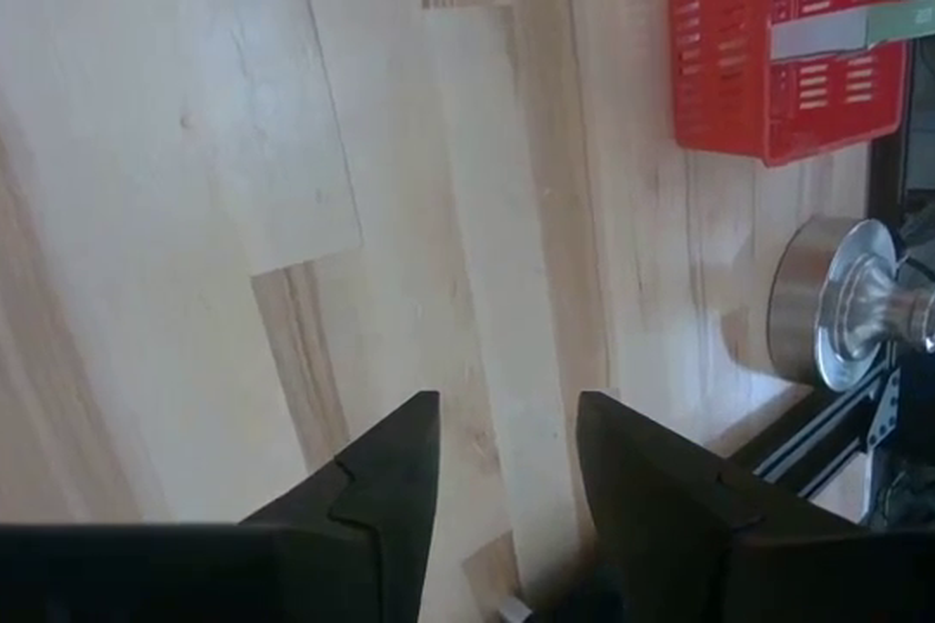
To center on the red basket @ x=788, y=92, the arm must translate right.
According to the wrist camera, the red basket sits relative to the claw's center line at 6 centimetres up.
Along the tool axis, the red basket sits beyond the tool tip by 28 centimetres.
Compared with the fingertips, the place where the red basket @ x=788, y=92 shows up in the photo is higher.
